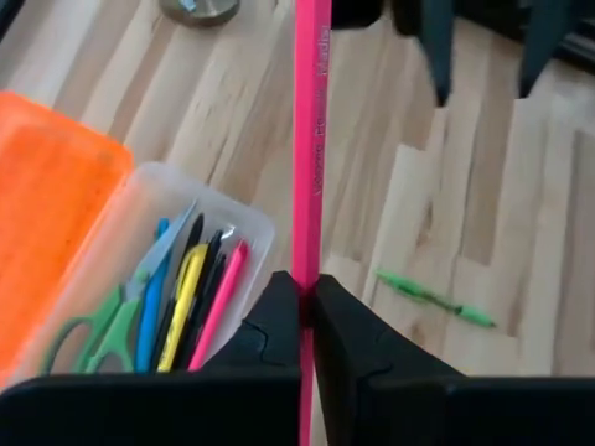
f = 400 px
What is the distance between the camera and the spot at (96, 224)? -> Approx. 341 mm
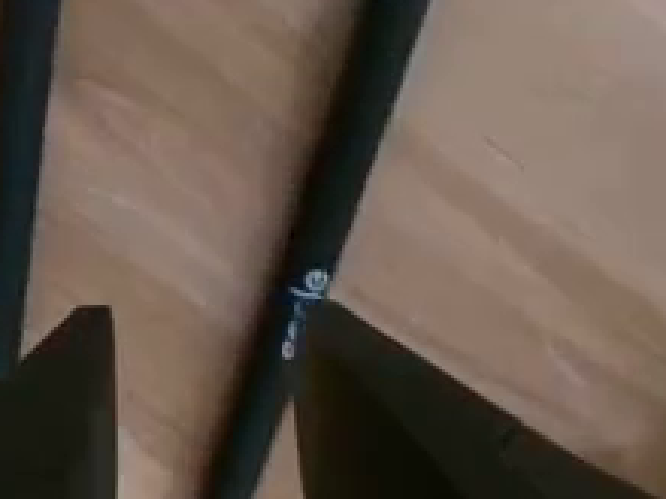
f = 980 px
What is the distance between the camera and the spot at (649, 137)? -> Approx. 182 mm
